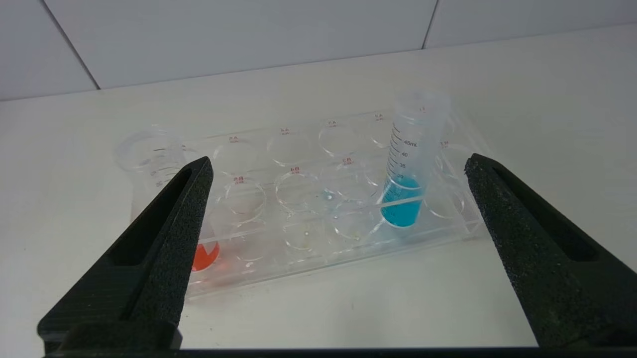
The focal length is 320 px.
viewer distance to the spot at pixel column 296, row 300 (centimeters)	24.9
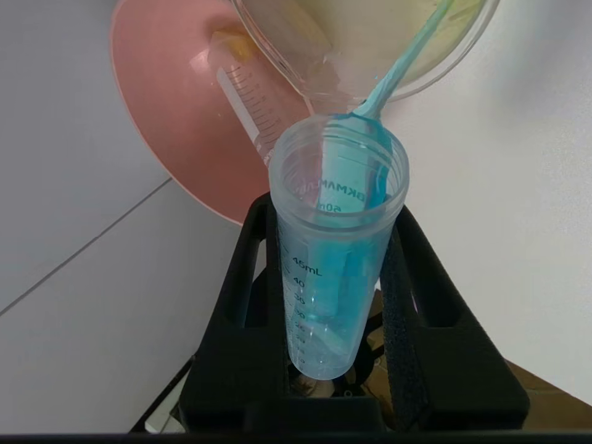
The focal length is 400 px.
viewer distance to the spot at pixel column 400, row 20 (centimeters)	20.9
